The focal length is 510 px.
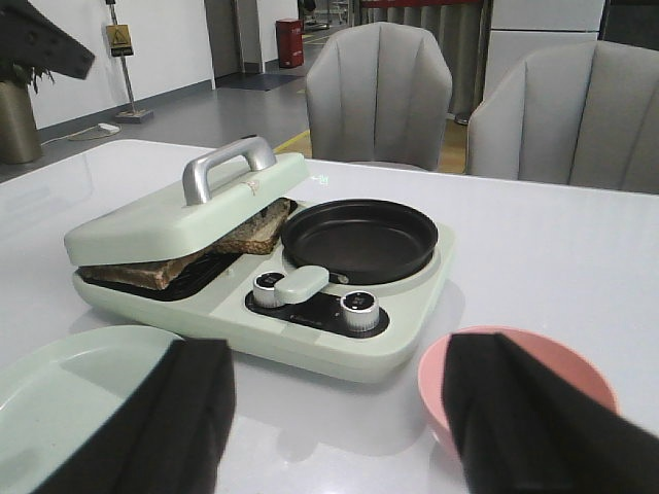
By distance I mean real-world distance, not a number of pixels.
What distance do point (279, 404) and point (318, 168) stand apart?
0.577 metres

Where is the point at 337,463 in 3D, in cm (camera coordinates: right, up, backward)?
(0.8, -16.8, -37.5)

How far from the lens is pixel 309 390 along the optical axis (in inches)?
17.32

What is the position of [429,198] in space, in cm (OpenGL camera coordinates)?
(16.3, 5.9, -80.2)

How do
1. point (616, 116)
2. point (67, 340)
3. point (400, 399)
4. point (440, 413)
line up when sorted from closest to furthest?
point (440, 413) < point (400, 399) < point (67, 340) < point (616, 116)

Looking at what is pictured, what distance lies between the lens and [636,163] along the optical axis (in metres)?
1.122

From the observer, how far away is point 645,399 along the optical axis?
42.1 centimetres

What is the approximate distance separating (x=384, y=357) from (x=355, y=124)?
4.893 feet

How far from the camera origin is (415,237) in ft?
1.835

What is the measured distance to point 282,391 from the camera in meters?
0.440

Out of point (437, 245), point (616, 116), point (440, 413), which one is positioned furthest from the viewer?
point (616, 116)

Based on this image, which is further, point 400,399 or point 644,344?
point 644,344

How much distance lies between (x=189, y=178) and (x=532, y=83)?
101.7 cm

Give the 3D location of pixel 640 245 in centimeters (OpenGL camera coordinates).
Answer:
(40.0, -1.3, -65.0)

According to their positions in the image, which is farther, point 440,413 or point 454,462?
point 454,462

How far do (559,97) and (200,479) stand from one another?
4.303 feet

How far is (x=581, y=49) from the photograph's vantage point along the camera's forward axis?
1193mm

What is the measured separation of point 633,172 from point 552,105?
0.236 metres

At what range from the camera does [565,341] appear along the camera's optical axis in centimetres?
48.9

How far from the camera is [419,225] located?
557 mm

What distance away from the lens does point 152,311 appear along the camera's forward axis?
1.548 ft

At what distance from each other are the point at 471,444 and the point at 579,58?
4.328ft

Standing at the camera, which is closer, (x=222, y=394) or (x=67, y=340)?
(x=222, y=394)
